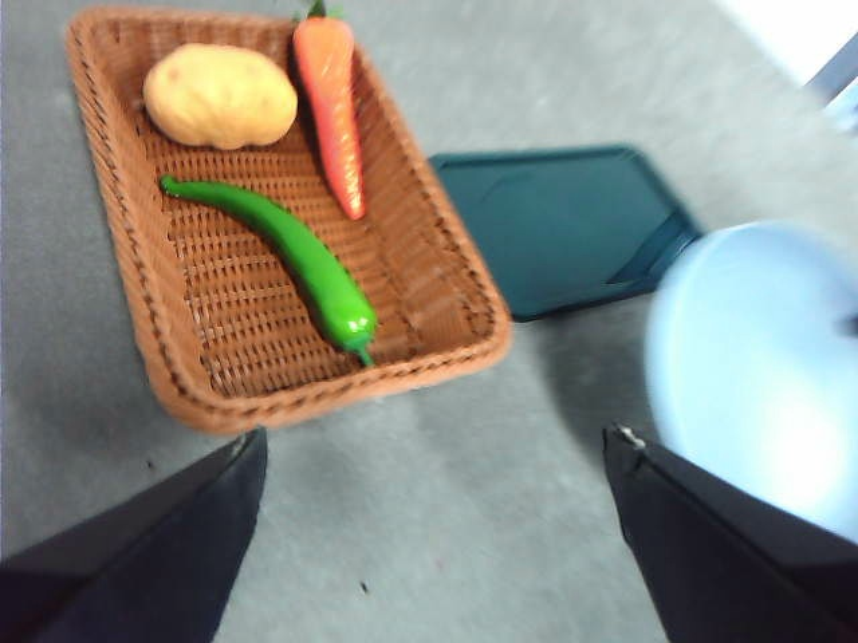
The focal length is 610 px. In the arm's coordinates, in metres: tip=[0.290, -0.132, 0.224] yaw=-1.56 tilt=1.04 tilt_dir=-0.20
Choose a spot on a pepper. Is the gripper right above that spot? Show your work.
Pepper: at (288, 249)
Where the gripper would land: (294, 627)
Gap right in the image ≈ -0.037 m
Gap up in the image ≈ 0.192 m
Image right, in the arm's axes = (cos(yaw), sin(yaw)) = (cos(-1.56), sin(-1.56)) = (0.011, -1.000)
Image up, in the arm's axes = (-sin(yaw), cos(yaw)) = (1.000, 0.011)
Move = gap right * image right + gap up * image up = -0.037 * (0.011, -1.000) + 0.192 * (1.000, 0.011) = (0.192, 0.039) m
Target = tip + move = (0.290, -0.132) + (0.192, 0.039) = (0.482, -0.093) m
Distance to move = sqrt(0.192^2 + 0.039^2) = 0.196 m
Lined up (within 0.02 m)? 0.196 >= 0.02, so no
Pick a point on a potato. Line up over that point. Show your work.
Potato: at (217, 94)
Where the gripper would land: (294, 627)
Gap right in the image ≈ -0.095 m
Gap up in the image ≈ 0.272 m
Image right, in the arm's axes = (cos(yaw), sin(yaw)) = (cos(-1.56), sin(-1.56)) = (0.011, -1.000)
Image up, in the arm's axes = (-sin(yaw), cos(yaw)) = (1.000, 0.011)
Move = gap right * image right + gap up * image up = -0.095 * (0.011, -1.000) + 0.272 * (1.000, 0.011) = (0.271, 0.098) m
Target = tip + move = (0.290, -0.132) + (0.271, 0.098) = (0.561, -0.034) m
Distance to move = sqrt(0.271^2 + 0.098^2) = 0.288 m
Lined up before the move (within 0.02 m)? 0.288 >= 0.02, so no
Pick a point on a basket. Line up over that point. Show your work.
Basket: at (149, 308)
Where the gripper would land: (294, 627)
Gap right in the image ≈ -0.094 m
Gap up in the image ≈ 0.117 m
Image right, in the arm's axes = (cos(yaw), sin(yaw)) = (cos(-1.56), sin(-1.56)) = (0.011, -1.000)
Image up, in the arm's axes = (-sin(yaw), cos(yaw)) = (1.000, 0.011)
Move = gap right * image right + gap up * image up = -0.094 * (0.011, -1.000) + 0.117 * (1.000, 0.011) = (0.116, 0.095) m
Target = tip + move = (0.290, -0.132) + (0.116, 0.095) = (0.406, -0.037) m
Distance to move = sqrt(0.116^2 + 0.095^2) = 0.150 m
Lined up before the move (within 0.02 m)? 0.150 >= 0.02, so no
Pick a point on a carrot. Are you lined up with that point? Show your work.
Carrot: at (333, 113)
Where the gripper would land: (294, 627)
Gap right in the image ≈ -0.027 m (as if seen from straight overhead; perspective puts the point's pixel right of the landing spot)
Gap up in the image ≈ 0.300 m
Image right, in the arm's axes = (cos(yaw), sin(yaw)) = (cos(-1.56), sin(-1.56)) = (0.011, -1.000)
Image up, in the arm's axes = (-sin(yaw), cos(yaw)) = (1.000, 0.011)
Move = gap right * image right + gap up * image up = -0.027 * (0.011, -1.000) + 0.300 * (1.000, 0.011) = (0.300, 0.030) m
Target = tip + move = (0.290, -0.132) + (0.300, 0.030) = (0.590, -0.102) m
Distance to move = sqrt(0.300^2 + 0.030^2) = 0.301 m
Lined up (within 0.02 m)? 0.301 >= 0.02, so no
